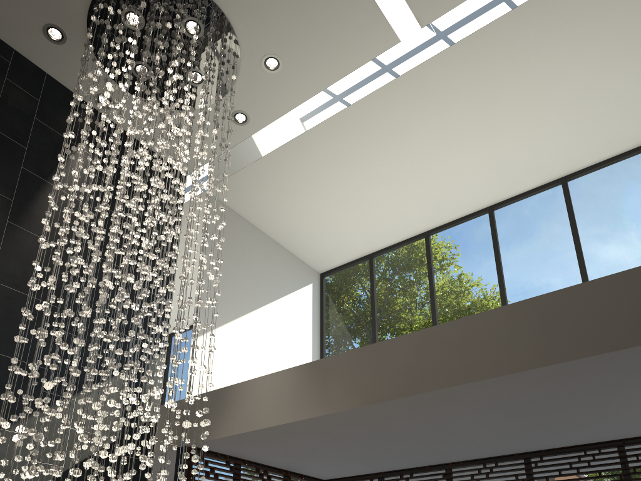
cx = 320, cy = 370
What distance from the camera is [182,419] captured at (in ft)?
17.7

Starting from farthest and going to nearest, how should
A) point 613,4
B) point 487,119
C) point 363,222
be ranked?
point 363,222, point 487,119, point 613,4

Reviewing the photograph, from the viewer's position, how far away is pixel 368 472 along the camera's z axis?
6477mm

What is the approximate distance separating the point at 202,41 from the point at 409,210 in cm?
313

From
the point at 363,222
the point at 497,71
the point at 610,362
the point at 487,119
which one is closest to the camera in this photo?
the point at 610,362

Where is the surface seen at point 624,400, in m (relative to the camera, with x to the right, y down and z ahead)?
(2.26, 0.22, 4.01)

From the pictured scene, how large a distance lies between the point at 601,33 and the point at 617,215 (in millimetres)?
1840

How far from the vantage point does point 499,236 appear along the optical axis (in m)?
6.56

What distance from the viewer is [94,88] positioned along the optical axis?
4.08m

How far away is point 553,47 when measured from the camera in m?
4.77

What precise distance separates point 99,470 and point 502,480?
4185 mm

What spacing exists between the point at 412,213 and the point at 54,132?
4097 millimetres

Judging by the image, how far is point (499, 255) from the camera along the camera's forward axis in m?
6.46

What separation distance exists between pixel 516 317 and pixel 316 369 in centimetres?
167

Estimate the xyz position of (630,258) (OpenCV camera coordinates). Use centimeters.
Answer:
(319, -115, 556)

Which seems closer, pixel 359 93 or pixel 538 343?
pixel 538 343

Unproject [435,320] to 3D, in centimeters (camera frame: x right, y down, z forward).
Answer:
(143, -62, 671)

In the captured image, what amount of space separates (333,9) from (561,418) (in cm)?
386

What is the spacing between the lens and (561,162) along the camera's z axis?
238 inches

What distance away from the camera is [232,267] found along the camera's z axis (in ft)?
21.5

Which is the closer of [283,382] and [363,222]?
[283,382]

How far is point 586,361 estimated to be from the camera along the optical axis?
3.32m

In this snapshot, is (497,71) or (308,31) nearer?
(308,31)
